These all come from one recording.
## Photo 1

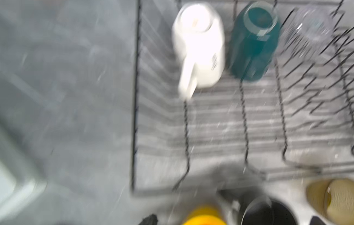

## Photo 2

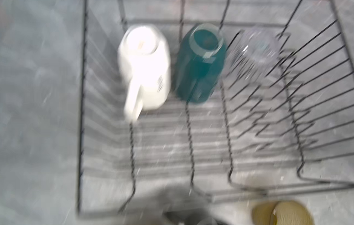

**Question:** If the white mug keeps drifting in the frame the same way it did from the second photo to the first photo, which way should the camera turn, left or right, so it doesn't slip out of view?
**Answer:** Right

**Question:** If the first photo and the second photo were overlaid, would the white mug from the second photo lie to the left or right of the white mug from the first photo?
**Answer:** Left

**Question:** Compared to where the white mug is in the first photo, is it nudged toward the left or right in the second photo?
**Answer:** Left

